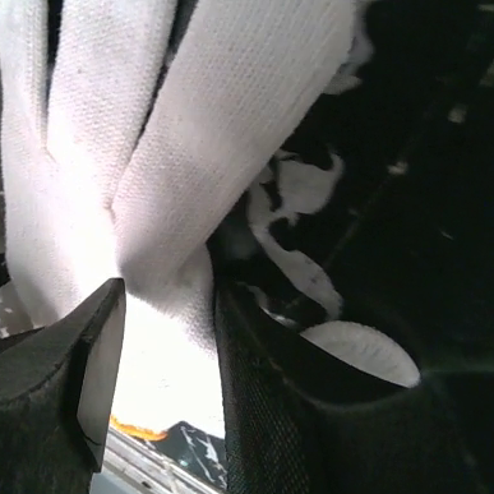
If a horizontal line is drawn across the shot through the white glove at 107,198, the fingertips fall below it.
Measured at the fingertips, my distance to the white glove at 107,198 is 33 mm.
